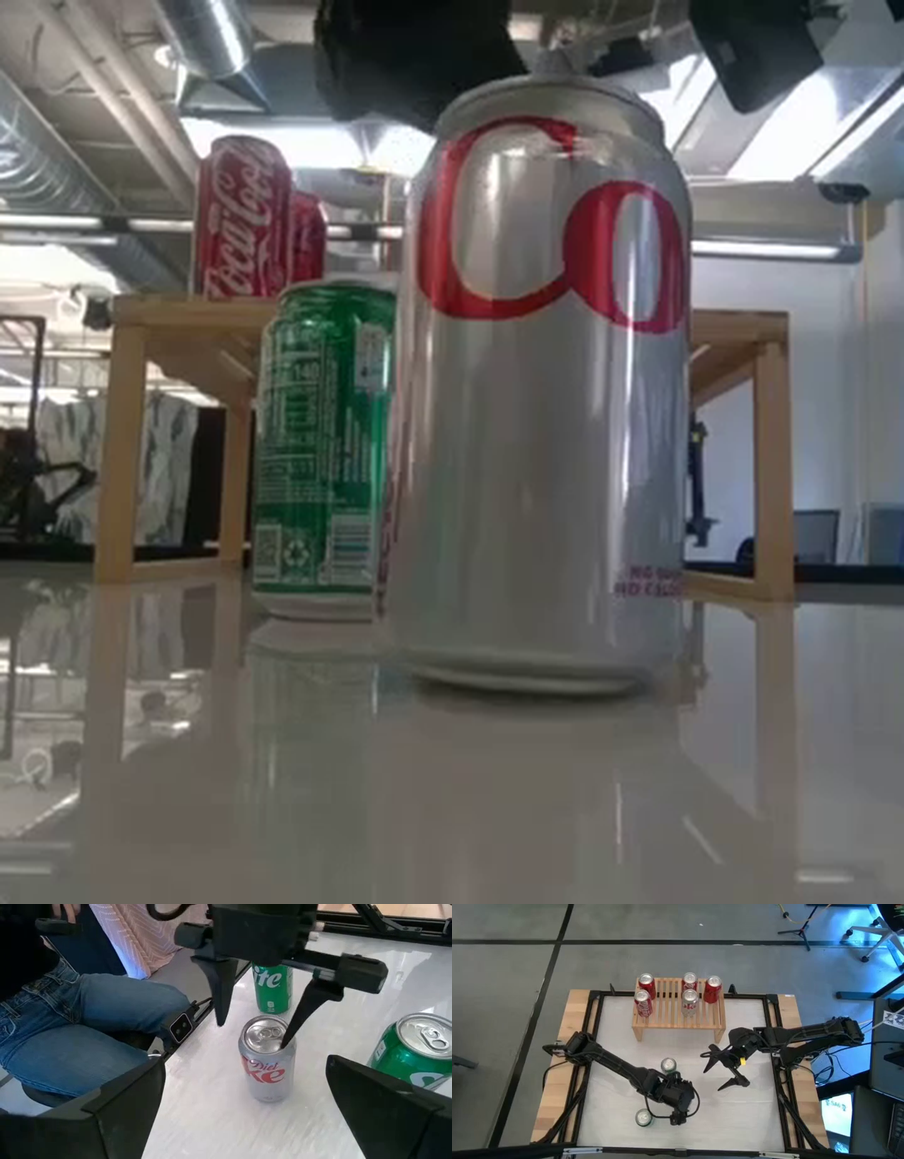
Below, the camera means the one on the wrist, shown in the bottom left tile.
What's the distance to the silver Diet Coke can @ [268, 1061] from the camera position in centimetres? A rough figure will do. Leave out the unit.
24
9.7cm wide hole, the silver Diet Coke can @ [268, 1061] pass or not
Yep.
